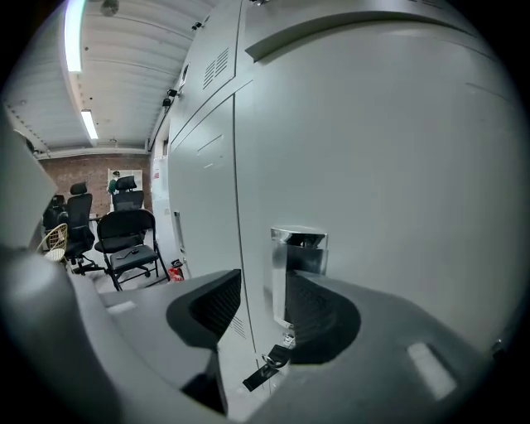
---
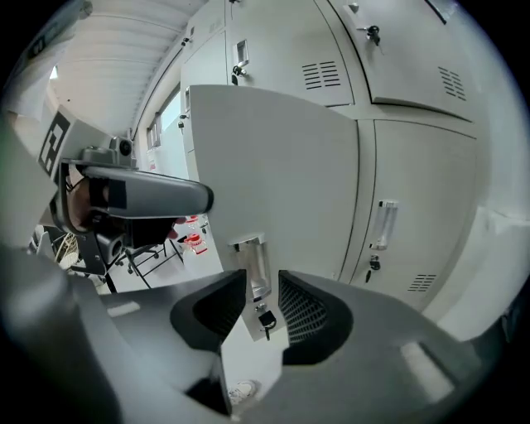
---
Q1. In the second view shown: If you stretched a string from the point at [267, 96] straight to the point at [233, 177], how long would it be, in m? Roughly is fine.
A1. roughly 0.09 meters

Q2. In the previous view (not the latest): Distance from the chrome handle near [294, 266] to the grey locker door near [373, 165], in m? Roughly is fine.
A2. roughly 0.09 meters

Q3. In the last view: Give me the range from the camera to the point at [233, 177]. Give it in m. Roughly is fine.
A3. roughly 0.11 meters

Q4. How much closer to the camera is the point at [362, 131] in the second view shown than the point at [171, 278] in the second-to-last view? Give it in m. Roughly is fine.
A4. 0.31 meters

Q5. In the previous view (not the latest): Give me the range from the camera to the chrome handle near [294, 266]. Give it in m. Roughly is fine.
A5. roughly 0.10 meters

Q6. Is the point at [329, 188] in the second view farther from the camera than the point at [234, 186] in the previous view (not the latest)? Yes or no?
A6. yes

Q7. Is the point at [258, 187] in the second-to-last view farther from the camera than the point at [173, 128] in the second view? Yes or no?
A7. no

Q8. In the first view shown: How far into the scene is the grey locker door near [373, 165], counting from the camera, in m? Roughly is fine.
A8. roughly 0.06 meters

